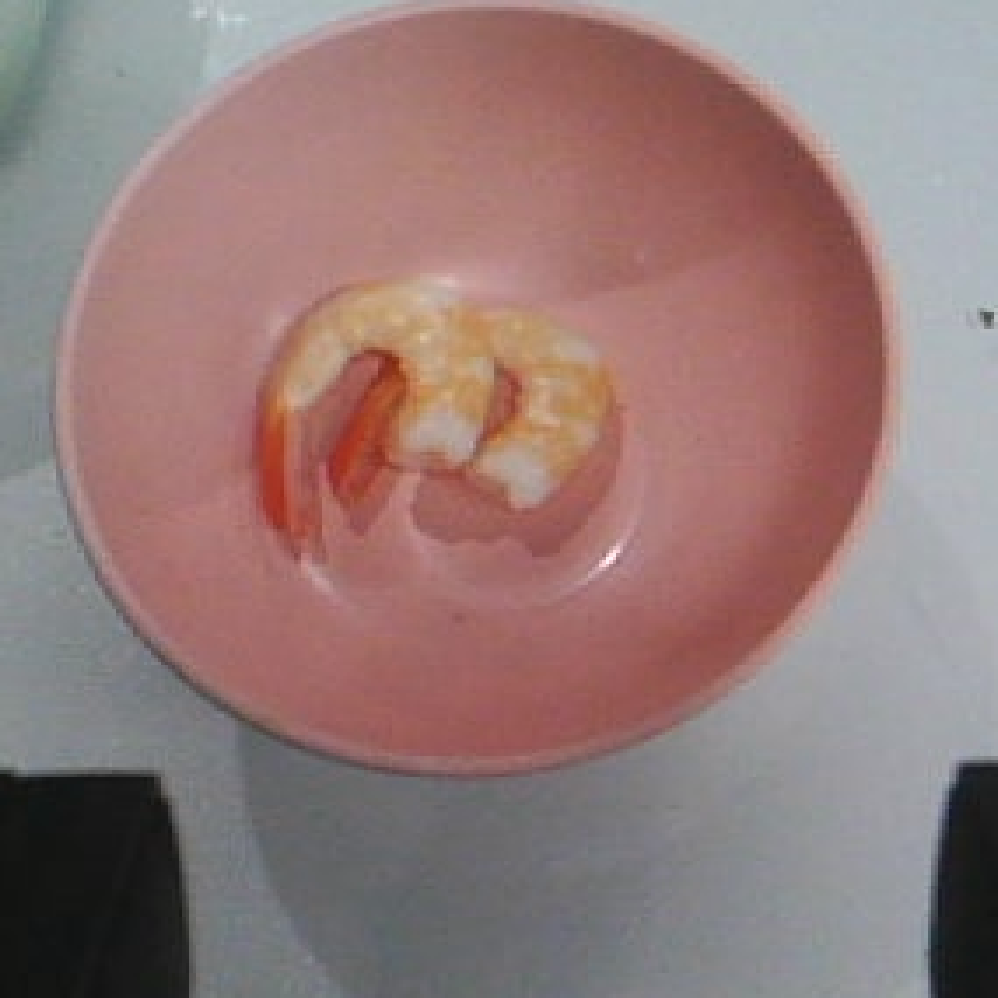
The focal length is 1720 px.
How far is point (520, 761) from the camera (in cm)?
24.2
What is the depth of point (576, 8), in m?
0.30
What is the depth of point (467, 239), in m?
0.33
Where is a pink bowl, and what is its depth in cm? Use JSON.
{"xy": [558, 155], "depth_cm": 31.7}
